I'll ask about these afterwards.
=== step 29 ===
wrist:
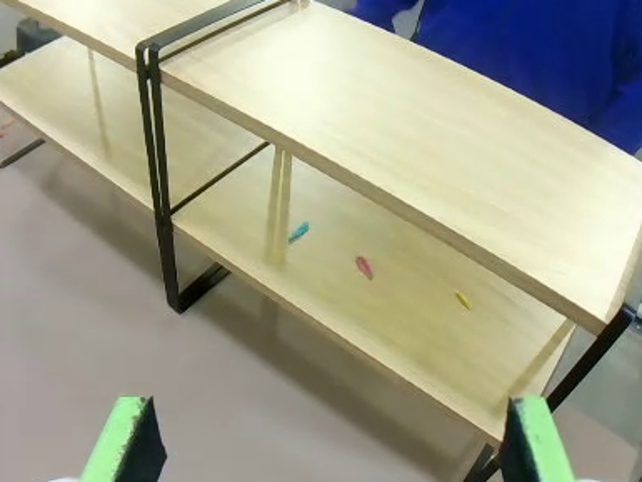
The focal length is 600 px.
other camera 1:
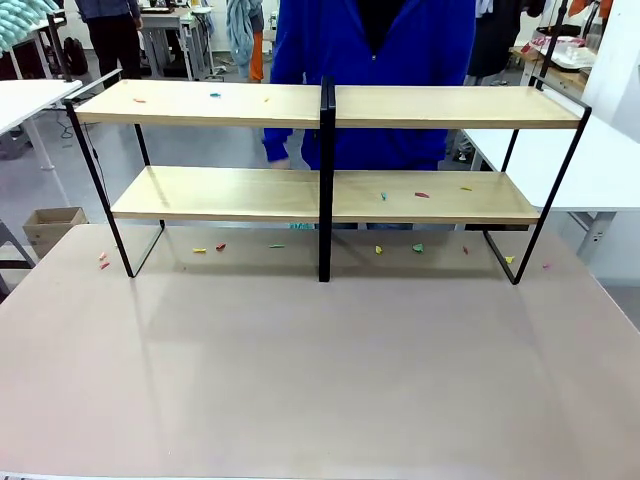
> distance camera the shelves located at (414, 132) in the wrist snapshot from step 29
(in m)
0.45 m.
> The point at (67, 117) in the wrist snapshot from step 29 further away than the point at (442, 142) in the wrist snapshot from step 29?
Yes.
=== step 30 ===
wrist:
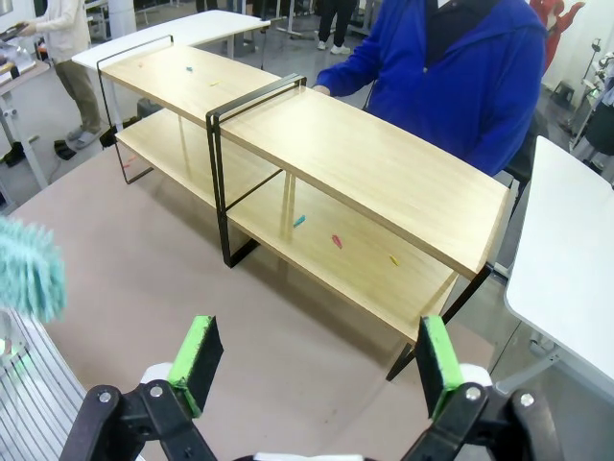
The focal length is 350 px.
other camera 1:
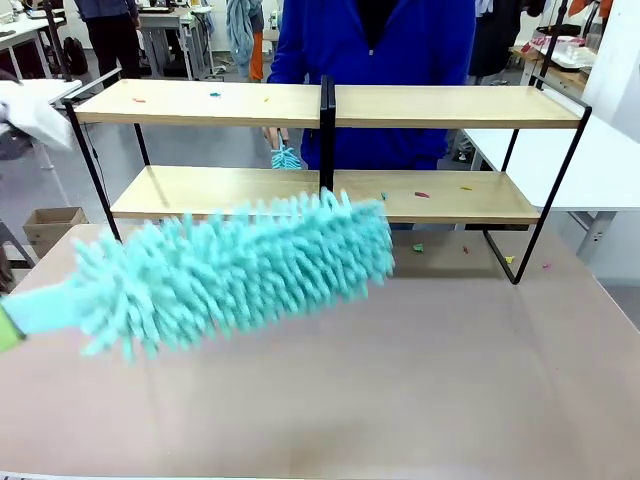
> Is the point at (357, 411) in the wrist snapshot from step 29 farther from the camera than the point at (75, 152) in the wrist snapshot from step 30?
No.
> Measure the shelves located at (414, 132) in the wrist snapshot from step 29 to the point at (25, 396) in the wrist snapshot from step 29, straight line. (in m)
0.51 m.
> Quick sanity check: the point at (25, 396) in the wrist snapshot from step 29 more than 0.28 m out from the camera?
Yes.
